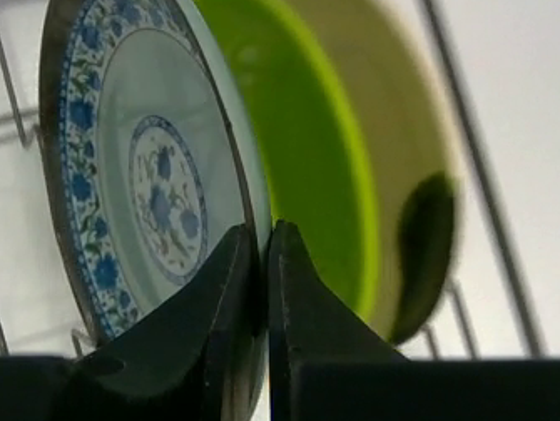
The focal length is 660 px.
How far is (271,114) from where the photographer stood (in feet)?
0.679

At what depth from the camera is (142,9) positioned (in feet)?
0.577

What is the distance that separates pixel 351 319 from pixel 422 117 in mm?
118

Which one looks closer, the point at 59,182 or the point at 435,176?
the point at 435,176

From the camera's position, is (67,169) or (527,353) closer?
(67,169)

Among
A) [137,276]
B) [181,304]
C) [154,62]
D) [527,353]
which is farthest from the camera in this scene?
[527,353]

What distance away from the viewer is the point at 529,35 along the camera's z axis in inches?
13.96

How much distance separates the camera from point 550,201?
1.167 feet

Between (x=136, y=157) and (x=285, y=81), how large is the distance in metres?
0.051

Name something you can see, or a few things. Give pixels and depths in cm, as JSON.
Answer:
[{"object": "cream plate", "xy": [385, 99], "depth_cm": 19.7}, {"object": "lime-green plate", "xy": [310, 141], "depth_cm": 19.3}, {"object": "small blue-white plate", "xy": [142, 166], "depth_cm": 20.2}]

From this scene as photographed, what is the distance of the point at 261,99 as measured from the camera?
210 millimetres

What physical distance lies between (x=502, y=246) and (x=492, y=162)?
0.044 metres

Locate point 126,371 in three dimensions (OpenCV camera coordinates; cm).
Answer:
(-1.6, 1.7, 7.2)

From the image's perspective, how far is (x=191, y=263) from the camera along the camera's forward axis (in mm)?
192

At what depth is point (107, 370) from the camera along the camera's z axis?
7.1 cm

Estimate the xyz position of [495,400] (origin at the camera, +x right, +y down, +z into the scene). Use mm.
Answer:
(11, 9, 33)

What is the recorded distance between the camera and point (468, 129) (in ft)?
1.124

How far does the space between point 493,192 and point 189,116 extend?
0.719 feet
